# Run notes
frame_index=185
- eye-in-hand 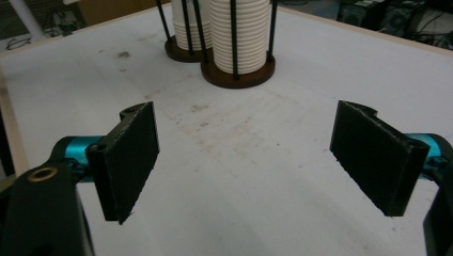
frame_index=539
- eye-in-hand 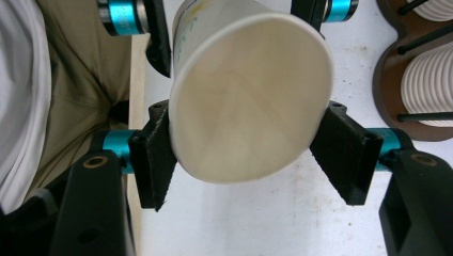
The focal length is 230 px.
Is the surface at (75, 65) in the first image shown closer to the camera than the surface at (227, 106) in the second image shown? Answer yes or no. No.
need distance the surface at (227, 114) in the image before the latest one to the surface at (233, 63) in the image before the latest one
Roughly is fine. Roughly 7 centimetres.
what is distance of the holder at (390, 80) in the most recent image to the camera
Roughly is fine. Roughly 22 centimetres.
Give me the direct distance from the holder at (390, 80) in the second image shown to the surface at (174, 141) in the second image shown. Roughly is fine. Roughly 23 centimetres.
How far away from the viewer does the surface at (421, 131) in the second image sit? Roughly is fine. Roughly 22 centimetres.
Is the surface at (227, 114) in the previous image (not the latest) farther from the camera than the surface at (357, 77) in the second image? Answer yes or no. Yes.
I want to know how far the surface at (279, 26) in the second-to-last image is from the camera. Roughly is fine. Roughly 45 centimetres.
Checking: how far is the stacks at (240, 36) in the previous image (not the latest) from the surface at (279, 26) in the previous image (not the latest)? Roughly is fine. Roughly 21 centimetres.
